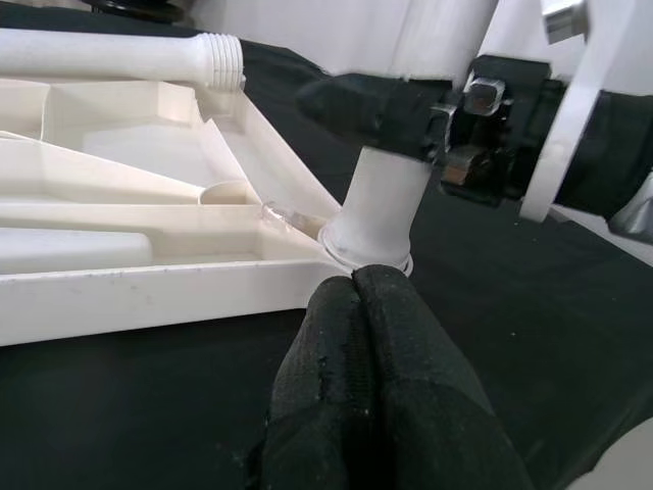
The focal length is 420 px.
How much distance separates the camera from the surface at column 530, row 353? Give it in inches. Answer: about 10.6 in
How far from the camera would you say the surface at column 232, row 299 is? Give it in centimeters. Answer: about 21.2 cm
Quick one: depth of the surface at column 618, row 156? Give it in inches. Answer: about 5.6 in
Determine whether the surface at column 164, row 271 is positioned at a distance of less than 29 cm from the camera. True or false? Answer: true
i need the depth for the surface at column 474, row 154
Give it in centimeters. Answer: about 15.3 cm
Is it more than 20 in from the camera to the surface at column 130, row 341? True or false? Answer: false
